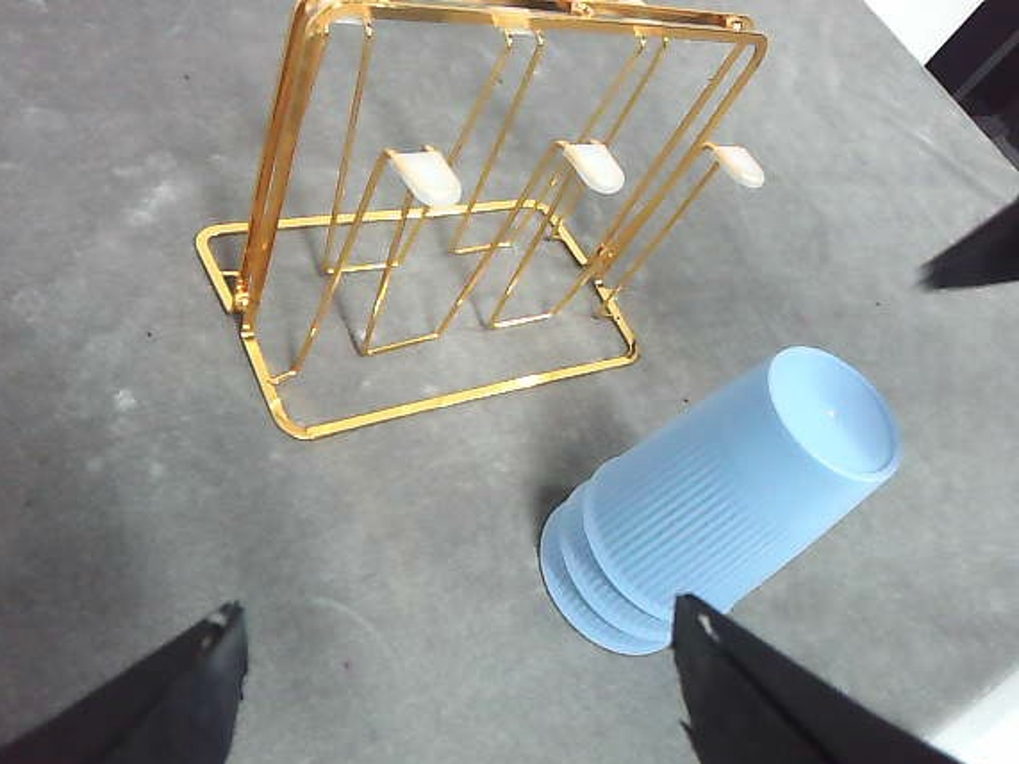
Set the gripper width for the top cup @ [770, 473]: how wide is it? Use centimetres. About 6.7 cm, judging by the image.
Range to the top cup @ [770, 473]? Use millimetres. About 285 mm from the camera.
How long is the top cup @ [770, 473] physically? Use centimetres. Around 12.8 cm, longest side.
